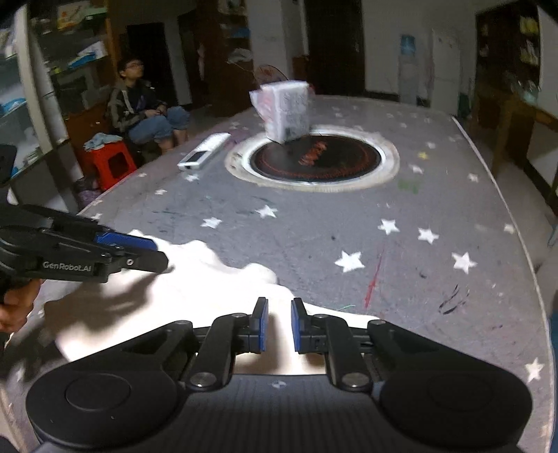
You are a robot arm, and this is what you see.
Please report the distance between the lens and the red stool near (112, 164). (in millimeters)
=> 1630 mm from the camera.
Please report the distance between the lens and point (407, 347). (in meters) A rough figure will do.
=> I'd say 0.07 m.
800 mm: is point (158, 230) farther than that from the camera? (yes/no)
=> no
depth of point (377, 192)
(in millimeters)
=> About 327 mm.
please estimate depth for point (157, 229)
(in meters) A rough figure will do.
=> That's 0.31 m.
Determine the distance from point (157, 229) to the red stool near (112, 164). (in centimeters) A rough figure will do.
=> The distance is about 183 cm.
